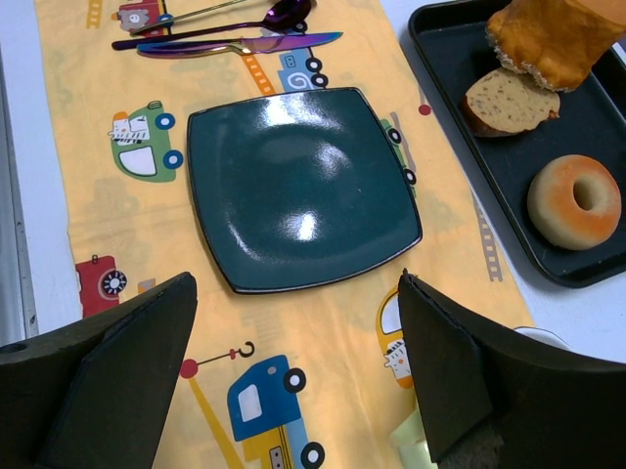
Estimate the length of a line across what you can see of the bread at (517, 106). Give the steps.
Real size ≈ 7.8 cm
Opposite edges: (477, 81), (541, 121)
Apparent size = sqrt((541 - 477)^2 + (121 - 81)^2) = 75 px
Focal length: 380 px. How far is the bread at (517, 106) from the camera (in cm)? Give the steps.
Distance from the camera = focal length * real size / apparent size = 380 * 7.8 / 75 = 39.5 cm
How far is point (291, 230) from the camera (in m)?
0.320
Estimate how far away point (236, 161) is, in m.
0.331
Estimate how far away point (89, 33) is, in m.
0.382
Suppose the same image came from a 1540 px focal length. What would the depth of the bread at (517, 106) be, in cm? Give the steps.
Distance from the camera = focal length * real size / apparent size = 1540 * 7.8 / 75 = 160.2 cm
